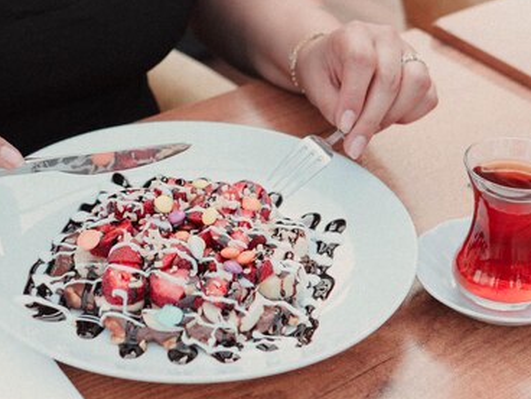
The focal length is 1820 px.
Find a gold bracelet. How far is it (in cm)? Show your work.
Location: (296, 57)
Endpoints: (290, 80), (313, 32)
Span in the image = √((313 - 290)² + (80 - 32)²) = 53 px
Physical span ≈ 4.1 cm
Distance from the camera = focal length × physical span / span in the image = 1820 × 4.1 / 53 = 140.8 cm
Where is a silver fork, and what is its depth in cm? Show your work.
Location: (303, 164)
Endpoints: (269, 191), (341, 132)
Span in the image = √((341 - 269)² + (191 - 132)²) = 93 px
Physical span ≈ 6.5 cm
Distance from the camera = focal length × physical span / span in the image = 1820 × 6.5 / 93 = 127.2 cm
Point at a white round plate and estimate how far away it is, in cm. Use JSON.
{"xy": [214, 156], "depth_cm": 128.4}
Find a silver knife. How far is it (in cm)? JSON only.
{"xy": [78, 162], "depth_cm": 124.9}
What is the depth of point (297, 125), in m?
1.352
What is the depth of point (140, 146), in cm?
128.9
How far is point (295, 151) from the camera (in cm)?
127.8
